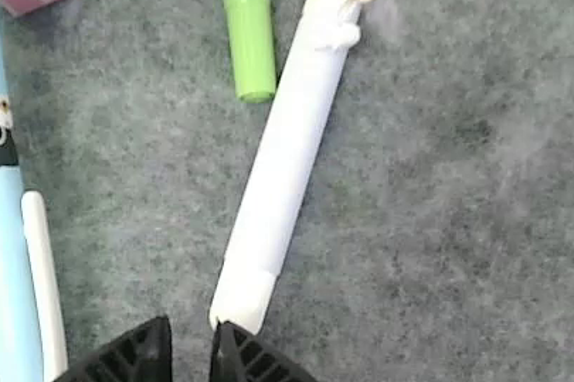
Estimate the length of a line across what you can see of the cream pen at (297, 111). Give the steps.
Physical size ≈ 1.2 cm
Opposite edges: (272, 103), (326, 120)
Apparent size = sqrt((326 - 272)^2 + (120 - 103)^2) = 57 px
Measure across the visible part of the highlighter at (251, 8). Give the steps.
Physical size ≈ 1.0 cm
Opposite edges: (225, 11), (272, 6)
Apparent size = sqrt((272 - 225)^2 + (11 - 6)^2) = 47 px
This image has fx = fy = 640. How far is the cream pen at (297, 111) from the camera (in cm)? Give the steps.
Distance from the camera = focal length * physical size / apparent size = 640 * 1.2 / 57 = 13.5 cm
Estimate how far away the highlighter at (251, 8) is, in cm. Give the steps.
Distance from the camera = focal length * physical size / apparent size = 640 * 1.0 / 47 = 13.6 cm
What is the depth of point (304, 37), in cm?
13.6
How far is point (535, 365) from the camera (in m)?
0.145
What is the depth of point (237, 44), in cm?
13.8
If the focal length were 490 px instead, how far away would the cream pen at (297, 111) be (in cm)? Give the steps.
Distance from the camera = focal length * physical size / apparent size = 490 * 1.2 / 57 = 10.3 cm
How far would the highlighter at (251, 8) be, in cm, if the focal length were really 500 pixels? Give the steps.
Distance from the camera = focal length * physical size / apparent size = 500 * 1.0 / 47 = 10.6 cm
